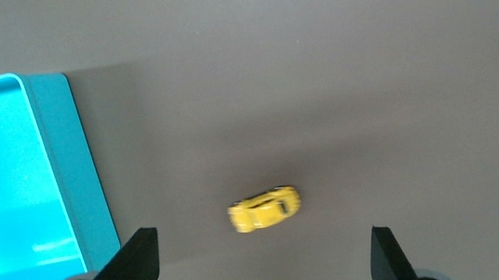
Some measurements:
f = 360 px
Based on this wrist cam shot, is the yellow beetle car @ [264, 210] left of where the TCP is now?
yes
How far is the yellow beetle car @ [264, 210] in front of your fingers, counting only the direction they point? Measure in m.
approximately 0.356 meters
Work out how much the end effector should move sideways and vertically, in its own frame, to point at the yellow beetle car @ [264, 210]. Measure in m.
left by 0.025 meters, down by 0.137 meters
